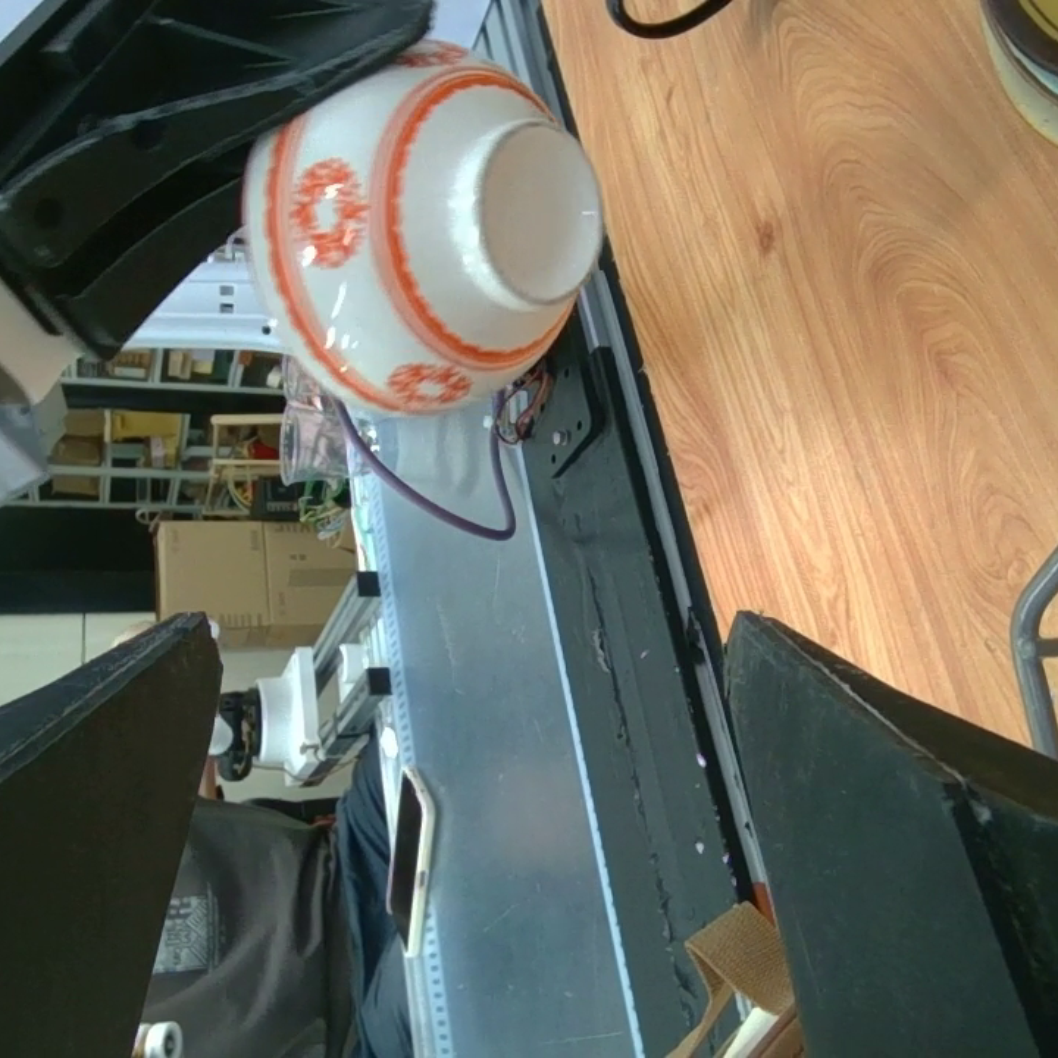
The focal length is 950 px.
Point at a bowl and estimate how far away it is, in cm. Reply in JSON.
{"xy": [418, 222], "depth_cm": 24.0}
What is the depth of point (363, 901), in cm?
130.3
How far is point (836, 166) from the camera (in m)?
0.397
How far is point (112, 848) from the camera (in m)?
0.107
